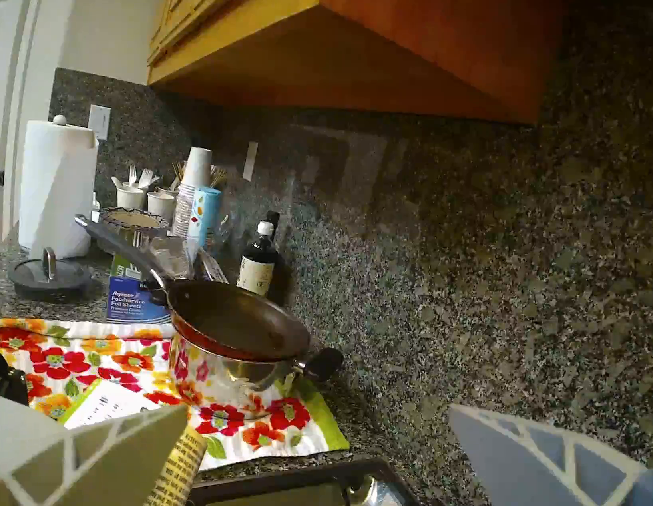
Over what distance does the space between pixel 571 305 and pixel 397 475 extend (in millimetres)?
278

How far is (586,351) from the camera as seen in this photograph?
13.37 inches

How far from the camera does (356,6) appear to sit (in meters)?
0.293

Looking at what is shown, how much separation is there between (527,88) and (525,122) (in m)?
0.041

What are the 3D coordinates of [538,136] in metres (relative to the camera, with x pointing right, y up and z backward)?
(0.230, 0.130, -0.418)

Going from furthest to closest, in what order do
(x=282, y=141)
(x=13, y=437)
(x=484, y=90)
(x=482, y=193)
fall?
(x=282, y=141) > (x=482, y=193) > (x=484, y=90) > (x=13, y=437)

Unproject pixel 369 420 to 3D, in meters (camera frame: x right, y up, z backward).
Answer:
(0.068, -0.258, -0.577)

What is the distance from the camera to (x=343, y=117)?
0.770 m

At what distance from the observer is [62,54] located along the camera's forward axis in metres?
1.219

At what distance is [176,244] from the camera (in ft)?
2.928

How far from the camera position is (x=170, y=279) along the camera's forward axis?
1.805 ft

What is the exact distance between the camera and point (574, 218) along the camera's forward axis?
372 millimetres

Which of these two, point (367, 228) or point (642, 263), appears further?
point (367, 228)

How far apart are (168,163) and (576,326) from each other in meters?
1.444

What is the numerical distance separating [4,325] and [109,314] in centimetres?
16.1

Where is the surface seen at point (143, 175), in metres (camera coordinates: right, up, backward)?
(-0.660, 0.290, -1.393)

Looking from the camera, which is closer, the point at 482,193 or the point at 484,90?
the point at 484,90

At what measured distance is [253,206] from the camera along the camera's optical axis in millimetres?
1124

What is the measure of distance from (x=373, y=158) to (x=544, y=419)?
470 mm

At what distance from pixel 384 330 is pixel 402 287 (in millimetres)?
74

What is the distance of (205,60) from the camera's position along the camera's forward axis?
61.9cm

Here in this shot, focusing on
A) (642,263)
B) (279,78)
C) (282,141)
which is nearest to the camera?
(642,263)

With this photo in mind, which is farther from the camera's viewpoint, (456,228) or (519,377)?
(456,228)
